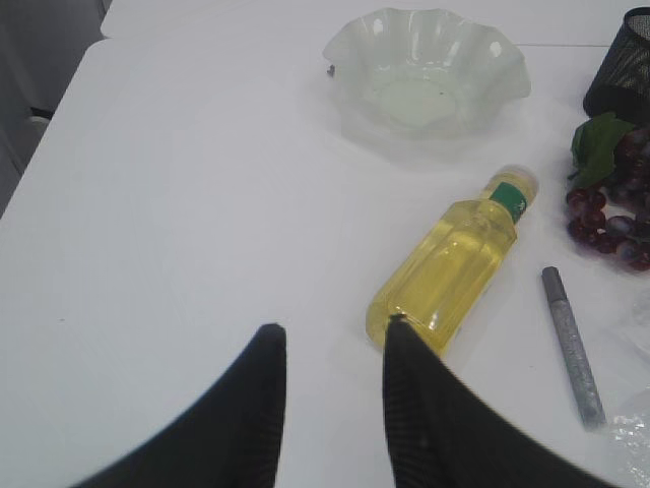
> Between the spot at [205, 109] and the spot at [393, 348], which is nearer the lens?
1) the spot at [393, 348]
2) the spot at [205, 109]
1
> I need to know which is nearer the camera, the spot at [299, 164] or the spot at [16, 253].
1) the spot at [299, 164]
2) the spot at [16, 253]
2
> Distance from camera to the spot at [465, 461]: does it exceed 6 inches?
1) Yes
2) No
2
> Of the two, the spot at [635, 426] and the spot at [435, 103], which is closest to the camera?
1) the spot at [435, 103]
2) the spot at [635, 426]
2
